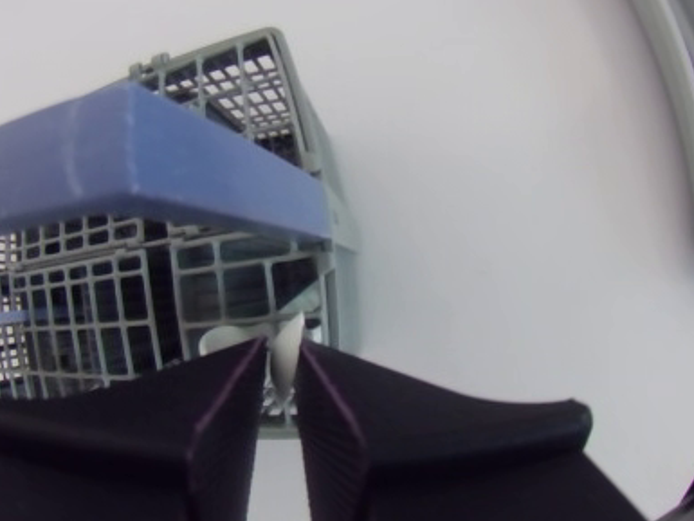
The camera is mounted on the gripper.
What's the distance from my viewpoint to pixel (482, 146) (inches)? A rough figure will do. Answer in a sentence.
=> From where the picture was taken, pixel (482, 146) is about 9 in away.
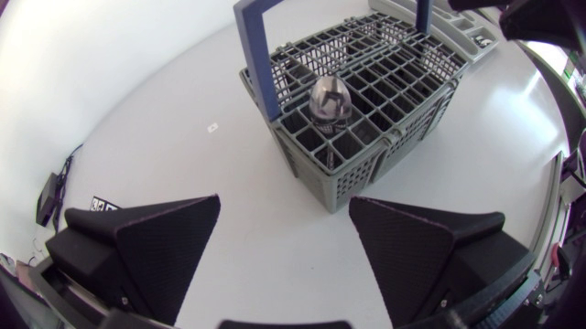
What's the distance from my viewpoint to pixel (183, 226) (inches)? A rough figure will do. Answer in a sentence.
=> From where the picture was taken, pixel (183, 226) is about 3 in away.
